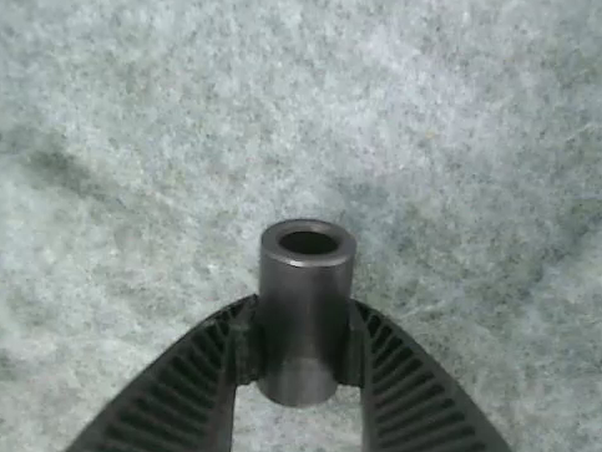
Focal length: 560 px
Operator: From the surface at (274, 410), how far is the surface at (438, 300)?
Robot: Around 5.0 cm
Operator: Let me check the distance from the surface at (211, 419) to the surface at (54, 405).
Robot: Around 6.7 cm
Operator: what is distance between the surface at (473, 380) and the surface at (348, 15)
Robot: Around 9.8 cm
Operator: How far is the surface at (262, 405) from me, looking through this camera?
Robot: Around 14.2 cm
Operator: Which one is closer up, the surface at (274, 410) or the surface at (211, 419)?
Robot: The surface at (211, 419)
